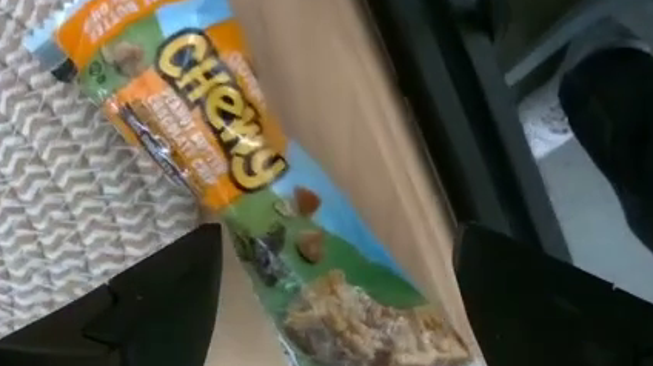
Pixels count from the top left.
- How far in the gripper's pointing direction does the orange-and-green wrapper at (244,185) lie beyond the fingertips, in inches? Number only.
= 0.3
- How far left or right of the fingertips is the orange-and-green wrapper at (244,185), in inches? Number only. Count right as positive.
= -0.7
